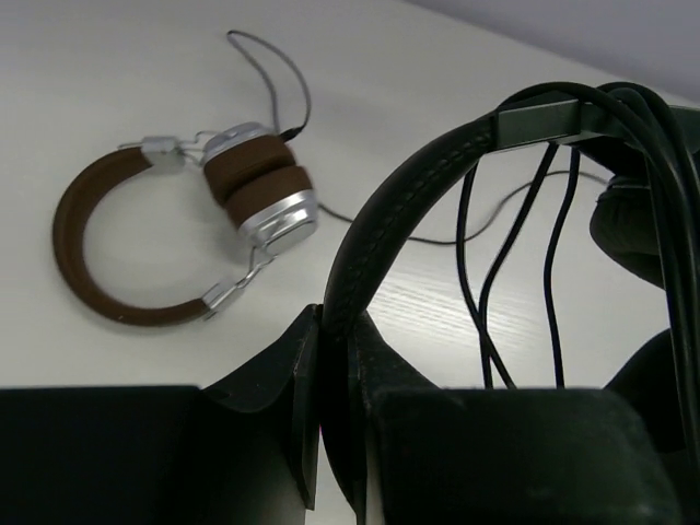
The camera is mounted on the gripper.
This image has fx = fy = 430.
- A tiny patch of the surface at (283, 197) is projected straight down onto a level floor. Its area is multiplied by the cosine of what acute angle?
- 11 deg
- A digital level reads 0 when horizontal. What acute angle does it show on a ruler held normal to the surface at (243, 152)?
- 79 deg
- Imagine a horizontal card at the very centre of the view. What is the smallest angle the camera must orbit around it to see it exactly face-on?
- 17 deg
